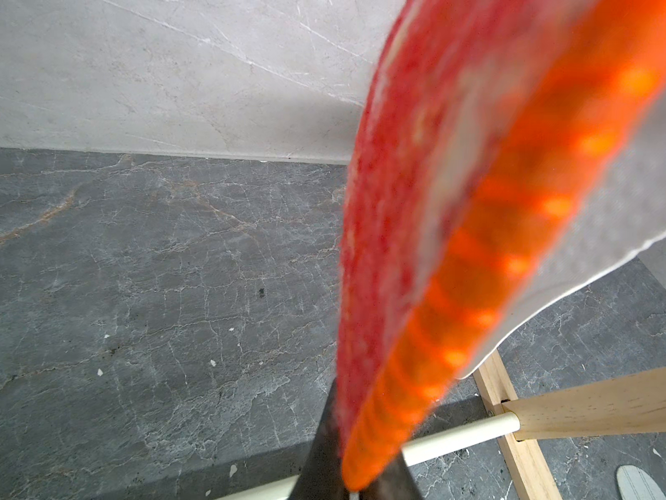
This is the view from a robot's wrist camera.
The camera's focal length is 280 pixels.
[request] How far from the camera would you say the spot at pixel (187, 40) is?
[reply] 0.274 m
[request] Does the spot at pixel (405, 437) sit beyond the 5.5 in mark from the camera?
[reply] no
